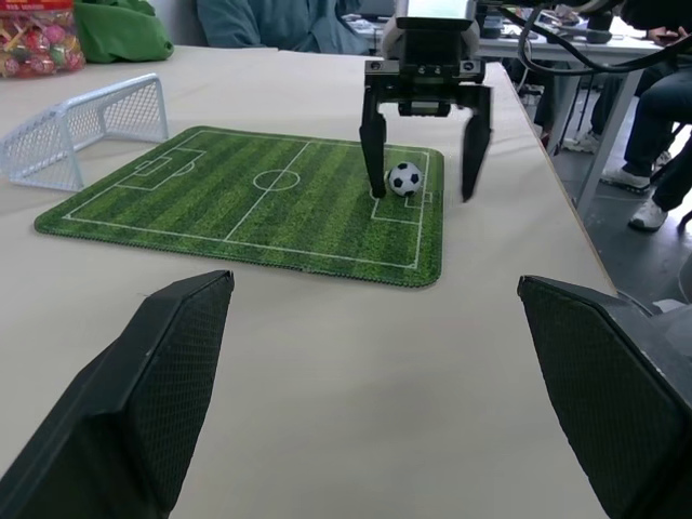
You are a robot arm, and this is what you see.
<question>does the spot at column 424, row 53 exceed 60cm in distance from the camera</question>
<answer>no</answer>
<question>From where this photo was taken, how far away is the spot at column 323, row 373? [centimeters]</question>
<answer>16.4cm</answer>
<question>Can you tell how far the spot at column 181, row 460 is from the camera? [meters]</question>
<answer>0.073m</answer>
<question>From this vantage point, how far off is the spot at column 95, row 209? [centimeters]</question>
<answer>26.4cm</answer>
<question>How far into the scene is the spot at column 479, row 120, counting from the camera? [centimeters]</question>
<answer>25.4cm</answer>
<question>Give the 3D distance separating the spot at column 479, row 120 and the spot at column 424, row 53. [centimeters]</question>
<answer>5.3cm</answer>
